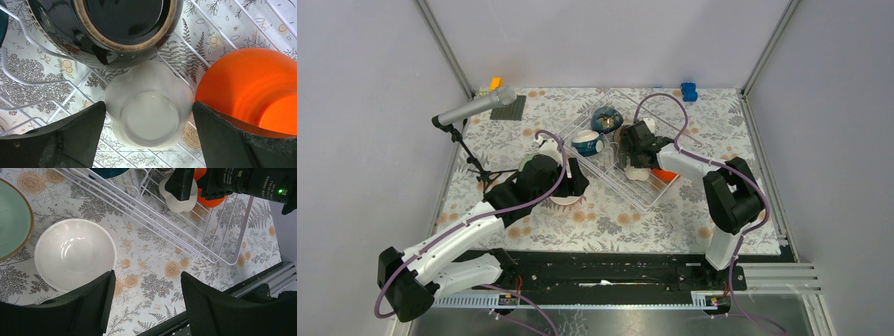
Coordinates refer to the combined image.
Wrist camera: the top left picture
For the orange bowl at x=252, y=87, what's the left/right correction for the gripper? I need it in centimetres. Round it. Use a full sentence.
The left/right gap between the gripper fingers and the orange bowl at x=252, y=87 measures 8 centimetres right.

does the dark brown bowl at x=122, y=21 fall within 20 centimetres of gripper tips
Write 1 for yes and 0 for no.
1

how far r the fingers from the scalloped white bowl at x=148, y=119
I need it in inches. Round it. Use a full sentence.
The gap from the gripper tips to the scalloped white bowl at x=148, y=119 is around 1 inch.

